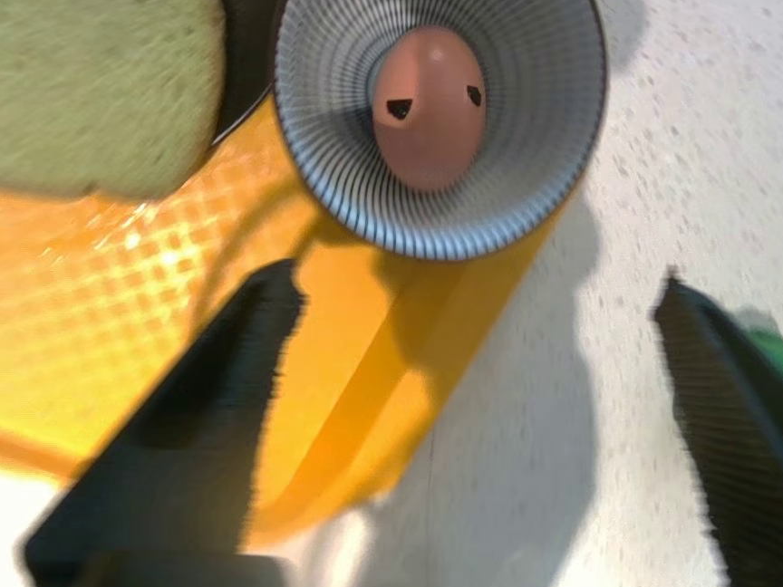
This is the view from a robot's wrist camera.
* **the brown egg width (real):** 4.1 centimeters
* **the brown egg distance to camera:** 20.3 centimeters
